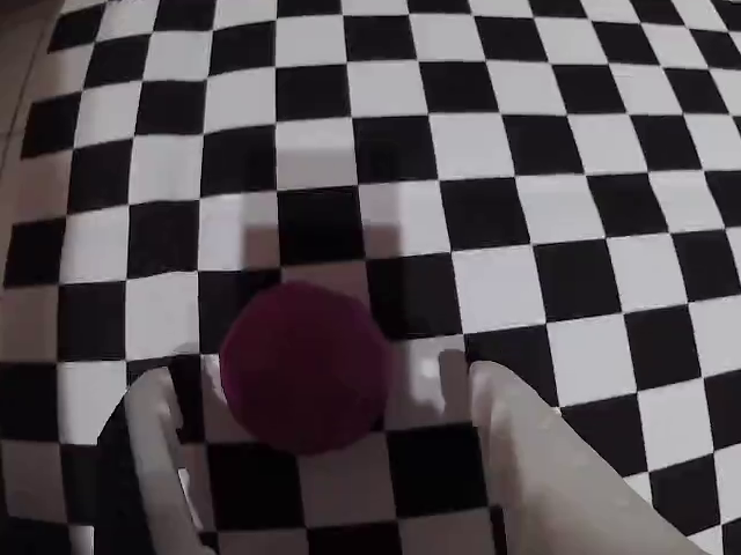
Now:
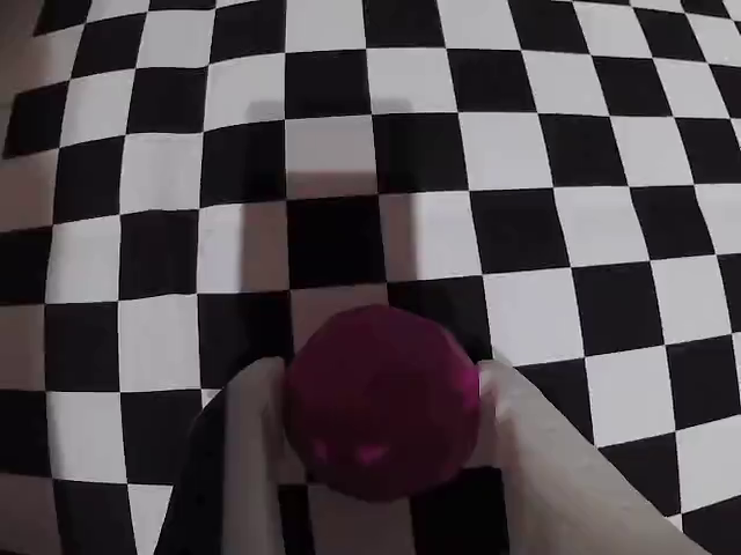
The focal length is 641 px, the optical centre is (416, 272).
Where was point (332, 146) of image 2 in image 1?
[318, 145]
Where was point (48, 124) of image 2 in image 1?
[62, 128]
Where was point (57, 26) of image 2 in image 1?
[69, 44]
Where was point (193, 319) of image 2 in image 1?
[194, 294]
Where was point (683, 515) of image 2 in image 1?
[650, 473]
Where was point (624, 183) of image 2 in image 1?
[581, 172]
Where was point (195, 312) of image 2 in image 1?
[196, 288]
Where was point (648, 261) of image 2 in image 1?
[604, 239]
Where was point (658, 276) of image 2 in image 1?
[613, 252]
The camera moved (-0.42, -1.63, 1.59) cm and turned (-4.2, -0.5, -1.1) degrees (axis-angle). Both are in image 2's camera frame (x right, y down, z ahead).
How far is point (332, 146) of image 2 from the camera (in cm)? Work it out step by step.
Match in image 1: (318, 145)
Lens distortion: small
Without the rotation = (318, 145) rotated by (4.2, 0.5, 1.1) degrees = (325, 94)
Shift in y = 94 - 146 = -52 px
Pixels from centre = 94 - 272 = -178 px
Depth = (focal length * move down - pixels from centre * move ahead) / shift = (641 * (-1.63) - (-178) * 1.59) / (-52) = (-1044.83 - (-283.02)) / (-52) = -761.81 / (-52) = 14.7 cm
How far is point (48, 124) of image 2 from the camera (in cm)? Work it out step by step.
Match in image 1: (62, 128)
Lens distortion: too large to triangulate
Depth by eye ~ 13.7 cm
